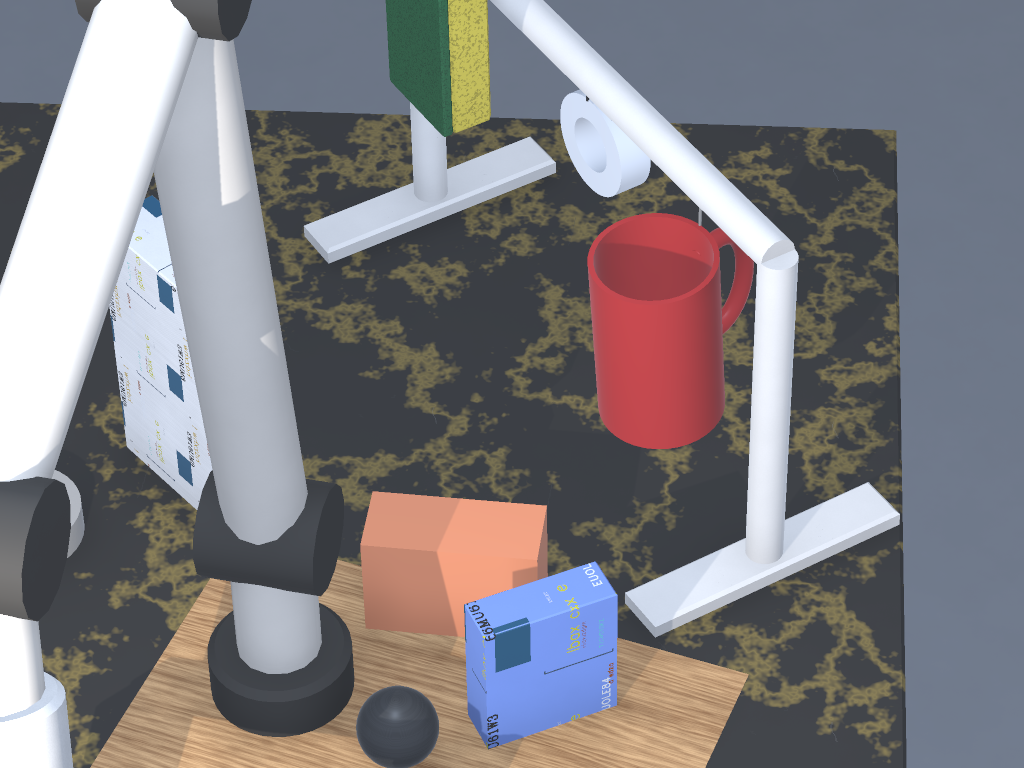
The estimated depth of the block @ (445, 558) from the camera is 6 ft.
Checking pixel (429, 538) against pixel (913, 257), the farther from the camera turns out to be pixel (913, 257).
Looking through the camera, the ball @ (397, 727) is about 6 ft away.
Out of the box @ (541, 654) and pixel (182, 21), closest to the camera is pixel (182, 21).
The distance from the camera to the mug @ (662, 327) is 6 ft.
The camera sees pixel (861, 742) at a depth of 6 ft.
